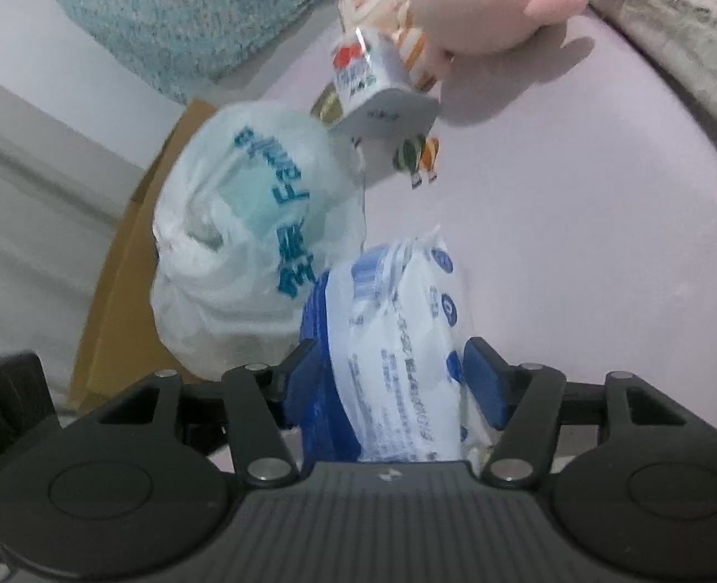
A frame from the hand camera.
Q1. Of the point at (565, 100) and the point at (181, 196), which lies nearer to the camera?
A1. Of the point at (565, 100) and the point at (181, 196), the camera is closer to the point at (565, 100).

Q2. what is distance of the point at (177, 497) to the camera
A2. Measured from the camera, the point at (177, 497) is 2.0 inches away.

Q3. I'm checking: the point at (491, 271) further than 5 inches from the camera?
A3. yes

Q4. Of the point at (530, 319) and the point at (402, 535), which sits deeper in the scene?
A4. Ranking the point at (530, 319) and the point at (402, 535) by depth, the farther comes out as the point at (530, 319).

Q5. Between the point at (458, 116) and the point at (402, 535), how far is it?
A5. The 3D distance between the point at (402, 535) and the point at (458, 116) comes to 9.7 inches.

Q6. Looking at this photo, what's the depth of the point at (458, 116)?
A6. The z-distance from the camera to the point at (458, 116) is 9.4 inches.

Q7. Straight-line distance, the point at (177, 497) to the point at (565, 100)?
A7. The actual distance between the point at (177, 497) and the point at (565, 100) is close to 8.8 inches.

